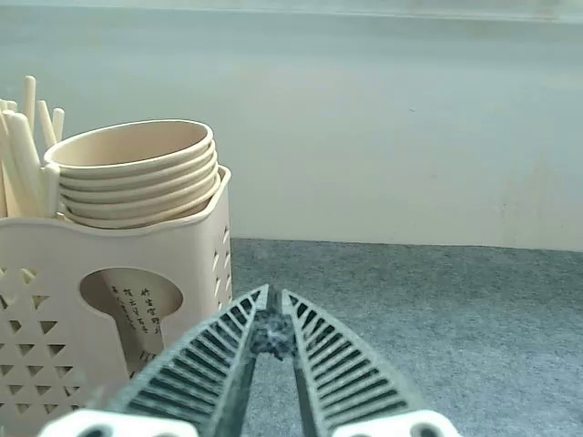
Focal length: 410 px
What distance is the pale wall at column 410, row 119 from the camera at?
0.421 meters.
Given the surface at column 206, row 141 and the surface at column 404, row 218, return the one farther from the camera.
The surface at column 404, row 218 sits farther back.
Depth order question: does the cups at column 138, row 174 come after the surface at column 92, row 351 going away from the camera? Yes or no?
no
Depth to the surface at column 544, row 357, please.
0.325 meters or so.
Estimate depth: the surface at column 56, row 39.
That's 0.405 meters.
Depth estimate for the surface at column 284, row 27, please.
About 0.387 meters from the camera.
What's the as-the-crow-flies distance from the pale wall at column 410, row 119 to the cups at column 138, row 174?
I get 0.320 meters.
